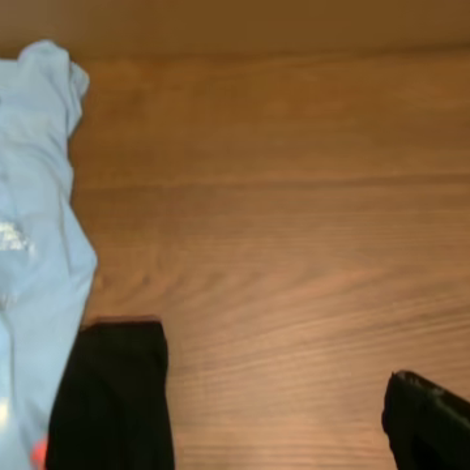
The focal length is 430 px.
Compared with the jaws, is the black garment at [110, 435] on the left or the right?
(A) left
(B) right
(A) left
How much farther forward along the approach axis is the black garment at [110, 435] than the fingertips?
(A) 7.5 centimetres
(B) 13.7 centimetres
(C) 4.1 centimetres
(B) 13.7 centimetres
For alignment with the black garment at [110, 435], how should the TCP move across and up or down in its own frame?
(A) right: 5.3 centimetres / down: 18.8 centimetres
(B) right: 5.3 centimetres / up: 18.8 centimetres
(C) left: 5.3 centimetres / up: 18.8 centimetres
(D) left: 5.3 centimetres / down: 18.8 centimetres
(D) left: 5.3 centimetres / down: 18.8 centimetres
